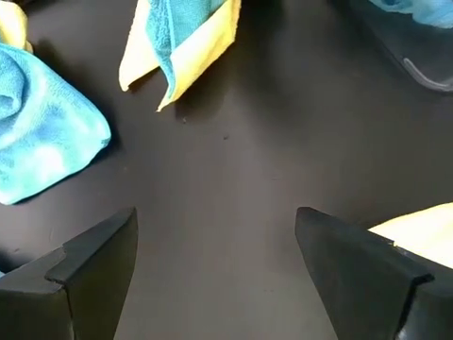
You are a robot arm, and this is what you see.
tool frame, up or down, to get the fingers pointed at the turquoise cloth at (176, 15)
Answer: In the gripper frame, the vertical direction toward the turquoise cloth at (176, 15) is up.
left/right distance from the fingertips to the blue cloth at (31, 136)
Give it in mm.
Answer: Compared with the fingertips, the blue cloth at (31, 136) sits off to the side by 183 millimetres to the left.
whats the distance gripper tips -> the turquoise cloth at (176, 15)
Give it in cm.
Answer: Straight-line range from the fingertips to the turquoise cloth at (176, 15): 21.3 centimetres.
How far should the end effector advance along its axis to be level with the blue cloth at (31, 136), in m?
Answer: The approach-axis offset between the TCP and the blue cloth at (31, 136) is 0.226 metres.
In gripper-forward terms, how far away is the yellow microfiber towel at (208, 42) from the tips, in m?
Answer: The along-axis distance from the fingertips to the yellow microfiber towel at (208, 42) works out to 0.190 metres.
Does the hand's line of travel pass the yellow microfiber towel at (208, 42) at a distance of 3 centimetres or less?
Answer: no
